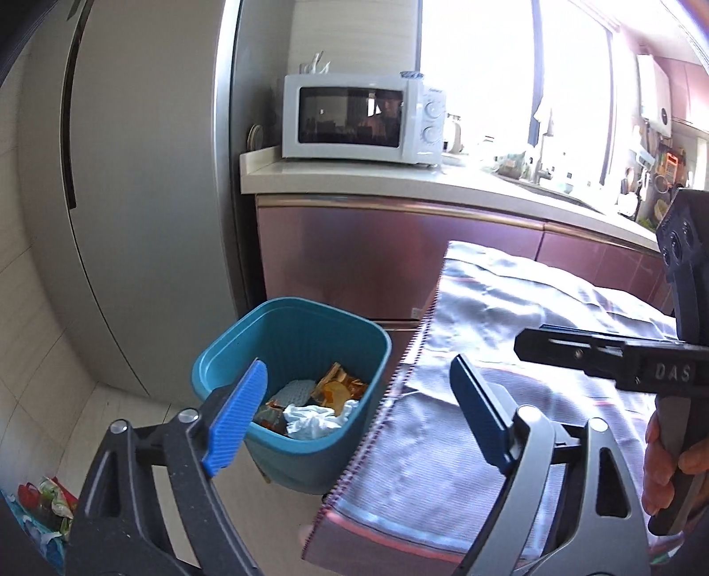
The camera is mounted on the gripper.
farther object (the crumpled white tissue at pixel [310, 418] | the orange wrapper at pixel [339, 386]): orange wrapper
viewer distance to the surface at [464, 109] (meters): 1.00
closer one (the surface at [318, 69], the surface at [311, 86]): surface at [311, 86]
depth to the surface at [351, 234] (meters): 0.58
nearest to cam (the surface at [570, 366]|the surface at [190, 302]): surface at [570, 366]
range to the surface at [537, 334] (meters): 0.12
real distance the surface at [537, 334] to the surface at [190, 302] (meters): 0.64
